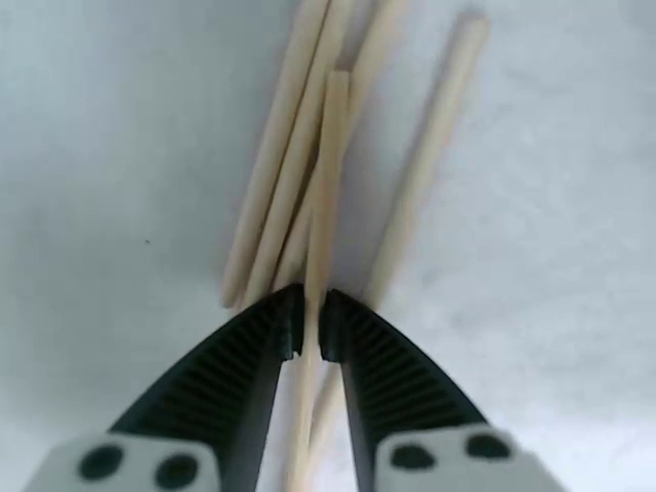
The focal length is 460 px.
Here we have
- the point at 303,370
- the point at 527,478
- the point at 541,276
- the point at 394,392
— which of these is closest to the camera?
the point at 527,478

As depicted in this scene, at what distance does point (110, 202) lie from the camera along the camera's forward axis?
0.400ft

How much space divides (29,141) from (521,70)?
0.120 meters

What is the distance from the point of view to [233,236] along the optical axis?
12.7 cm

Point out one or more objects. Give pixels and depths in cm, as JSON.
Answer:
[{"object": "single chopstick", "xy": [330, 174], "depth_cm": 11.9}]

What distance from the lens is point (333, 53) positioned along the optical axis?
110 millimetres

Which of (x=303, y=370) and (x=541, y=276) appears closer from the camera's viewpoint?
(x=541, y=276)

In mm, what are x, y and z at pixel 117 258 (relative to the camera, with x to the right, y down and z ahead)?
(-60, 3, 127)

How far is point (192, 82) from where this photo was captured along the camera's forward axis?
0.368 ft

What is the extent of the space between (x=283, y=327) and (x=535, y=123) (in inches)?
3.01

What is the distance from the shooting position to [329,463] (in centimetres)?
15.5

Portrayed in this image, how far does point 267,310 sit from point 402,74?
66 mm

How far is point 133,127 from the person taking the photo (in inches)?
4.55

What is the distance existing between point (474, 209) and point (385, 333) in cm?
3.7

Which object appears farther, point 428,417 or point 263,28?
point 263,28

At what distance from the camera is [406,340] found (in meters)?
0.108

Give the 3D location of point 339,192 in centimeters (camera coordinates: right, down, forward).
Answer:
(0.1, -1.4, 12.0)

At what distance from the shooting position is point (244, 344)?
0.106 meters
